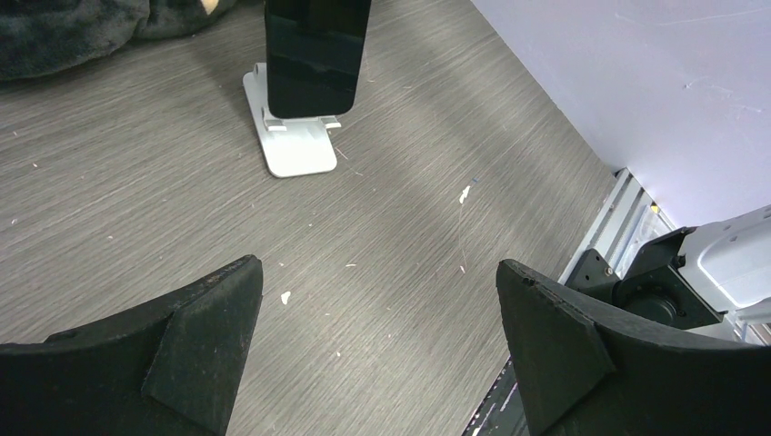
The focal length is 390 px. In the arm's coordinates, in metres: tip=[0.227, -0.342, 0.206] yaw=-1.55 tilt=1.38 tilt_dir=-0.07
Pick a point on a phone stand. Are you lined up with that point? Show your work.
Phone stand: at (295, 143)
Where the gripper would land if lowered straight down: (272, 346)
Gap right in the image ≈ -0.007 m (measured parallel to the ground, though from here the point appears right of the landing spot)
Gap up in the image ≈ 0.179 m
Image right, in the arm's axes = (cos(yaw), sin(yaw)) = (cos(-1.55), sin(-1.55)) = (0.021, -1.000)
Image up, in the arm's axes = (-sin(yaw), cos(yaw)) = (1.000, 0.021)
Move = gap right × image right + gap up × image up = -0.007 × (0.021, -1.000) + 0.179 × (1.000, 0.021) = (0.179, 0.011) m
Target = tip + move = (0.227, -0.342) + (0.179, 0.011) = (0.406, -0.331) m
Length of the move = √(0.179² + 0.011²) = 0.179 m
Lined up (within 0.02 m)? 0.179 ≥ 0.02, so no
